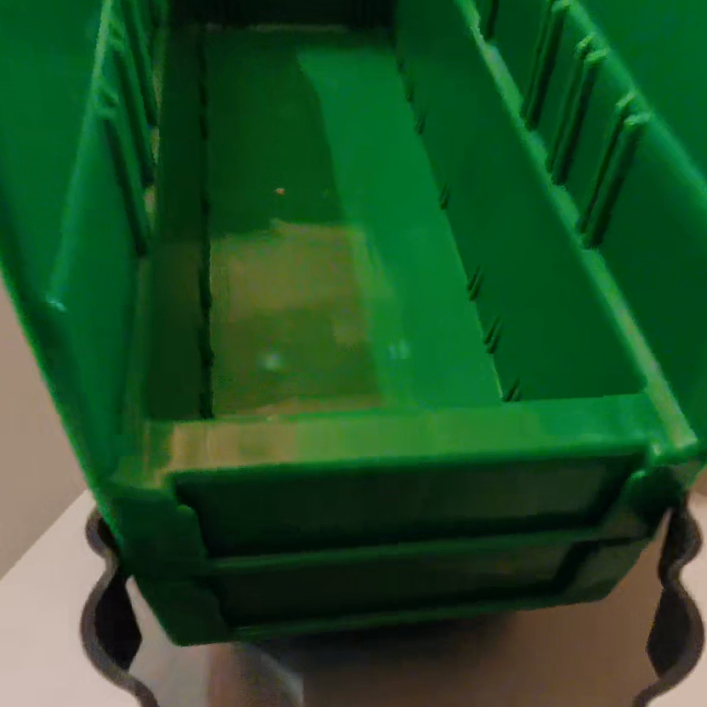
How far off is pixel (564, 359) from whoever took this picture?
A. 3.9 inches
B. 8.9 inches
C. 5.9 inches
C
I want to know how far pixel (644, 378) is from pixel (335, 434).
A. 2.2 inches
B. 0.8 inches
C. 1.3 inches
A
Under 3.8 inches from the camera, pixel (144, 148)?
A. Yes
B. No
B
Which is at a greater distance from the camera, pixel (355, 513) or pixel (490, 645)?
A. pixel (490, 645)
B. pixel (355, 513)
A
